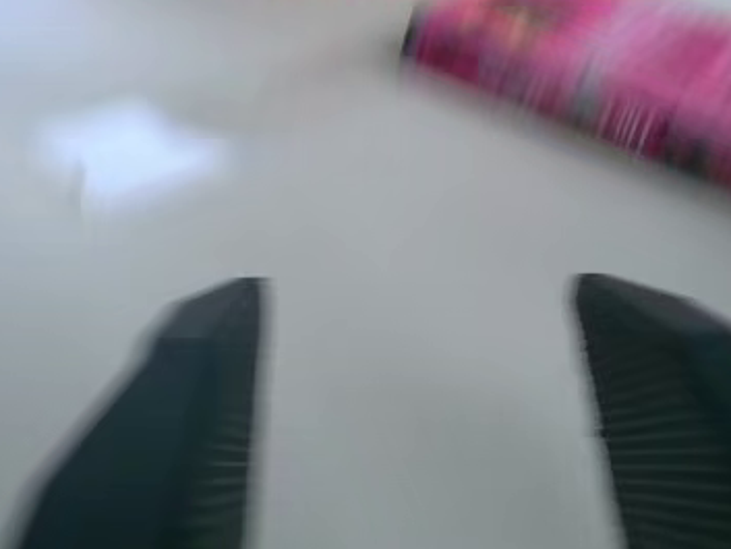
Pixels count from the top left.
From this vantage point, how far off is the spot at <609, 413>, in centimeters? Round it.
9 centimeters
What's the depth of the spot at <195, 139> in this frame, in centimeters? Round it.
29 centimeters
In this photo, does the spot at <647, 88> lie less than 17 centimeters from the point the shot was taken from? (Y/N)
N
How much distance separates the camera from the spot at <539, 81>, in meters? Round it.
0.36 meters
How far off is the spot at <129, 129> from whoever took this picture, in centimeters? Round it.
29 centimeters
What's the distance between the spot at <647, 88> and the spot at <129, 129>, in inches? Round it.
8 inches
